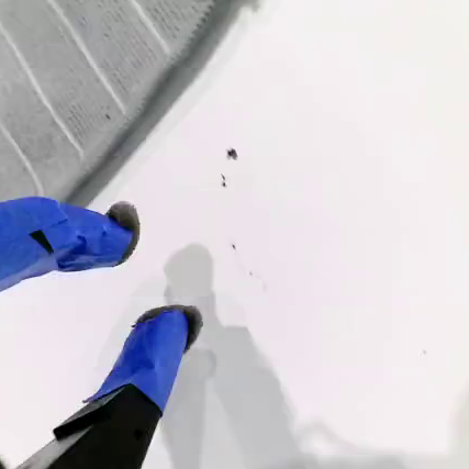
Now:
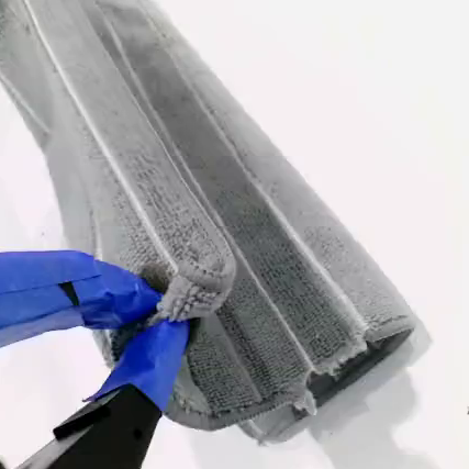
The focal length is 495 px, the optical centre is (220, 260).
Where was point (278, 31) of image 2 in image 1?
out of view
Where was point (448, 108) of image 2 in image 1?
out of view
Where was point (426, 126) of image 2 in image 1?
out of view
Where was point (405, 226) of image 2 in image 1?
out of view
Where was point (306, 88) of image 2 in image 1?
out of view
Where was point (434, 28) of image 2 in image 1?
out of view
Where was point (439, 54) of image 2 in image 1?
out of view
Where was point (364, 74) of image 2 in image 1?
out of view
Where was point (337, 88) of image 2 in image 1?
out of view
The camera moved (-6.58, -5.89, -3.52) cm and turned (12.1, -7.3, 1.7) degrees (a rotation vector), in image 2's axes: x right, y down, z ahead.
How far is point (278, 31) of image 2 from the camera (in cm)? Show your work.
In image 1: out of view, so can't triangulate
Depth by eye: about 27.5 cm
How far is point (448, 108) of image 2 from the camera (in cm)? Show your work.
In image 1: out of view, so can't triangulate
Depth by eye: about 21.4 cm
